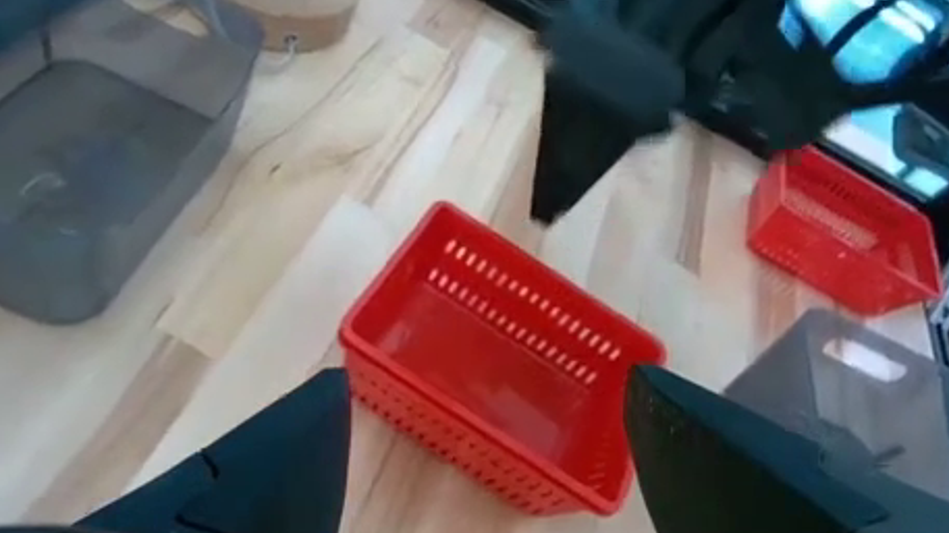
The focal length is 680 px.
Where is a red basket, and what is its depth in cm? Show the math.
Location: (491, 355)
Endpoints: (450, 461), (568, 283)
Apparent size = √((568 - 450)² + (461 - 283)²) = 214 px
Actual size ≈ 11.8 cm
Distance = focal length × actual size / apparent size = 680 × 11.8 / 214 = 37.5 cm
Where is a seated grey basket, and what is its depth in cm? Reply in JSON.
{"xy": [7, 125], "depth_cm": 38.0}
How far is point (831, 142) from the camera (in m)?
0.712
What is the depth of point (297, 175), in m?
0.439
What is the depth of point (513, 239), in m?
0.477
